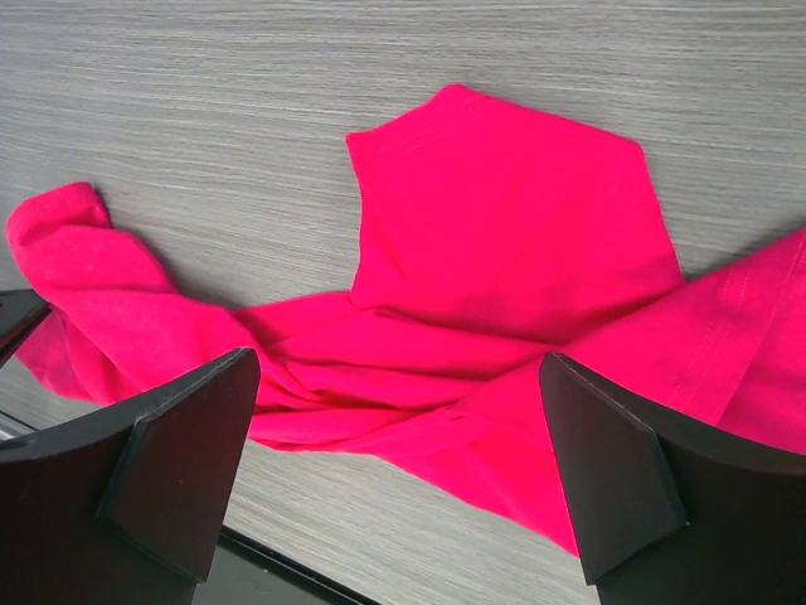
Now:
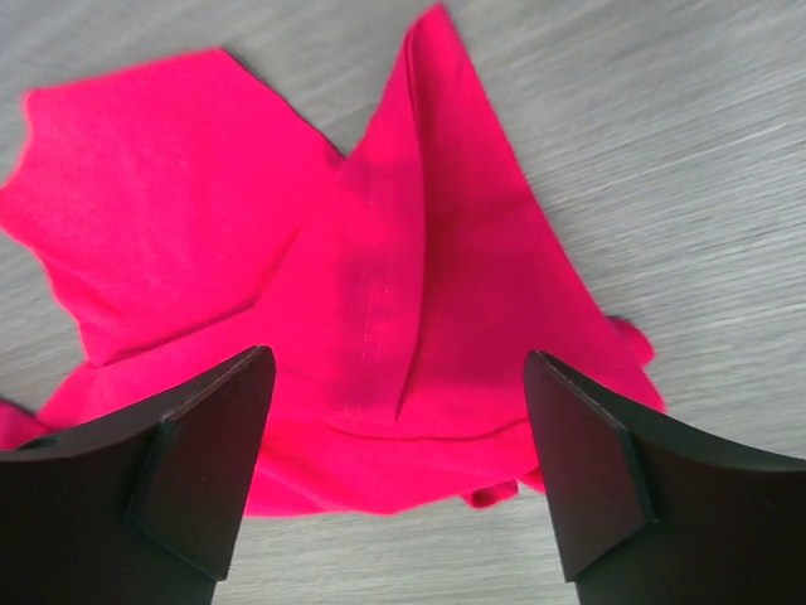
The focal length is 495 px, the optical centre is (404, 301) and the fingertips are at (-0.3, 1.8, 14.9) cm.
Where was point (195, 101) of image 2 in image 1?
[587, 167]
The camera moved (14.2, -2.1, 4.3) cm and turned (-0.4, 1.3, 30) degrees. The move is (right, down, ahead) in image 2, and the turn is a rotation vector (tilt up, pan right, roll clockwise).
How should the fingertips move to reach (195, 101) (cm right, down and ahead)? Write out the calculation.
Same point in image 1: (587, 167)
Lens distortion: small
Without the rotation = (587, 167) rotated by (0.4, -1.3, -30) degrees = (484, 94)
Parallax in x = 484 − 195 = 289 px
Pixels from centre = 484 − 404 = 80 px
Depth = (focal length × move right − pixels from centre × move ahead) / parallax = (495 × 14.2 − 80 × 4.3) / 289 = (7029 − 344) / 289 = 6685 / 289 = 23.1 cm
Right of the camera ≈ -9.9 cm
Down from the camera ≈ -9.5 cm
From the fingertips = (right, down, depth) − fingertips = (-9.9, -9.5, 23.1) − (-0.3, 1.8, 14.9) = (-9.6, -11.3, 8.2) cm
Between the fingers? no
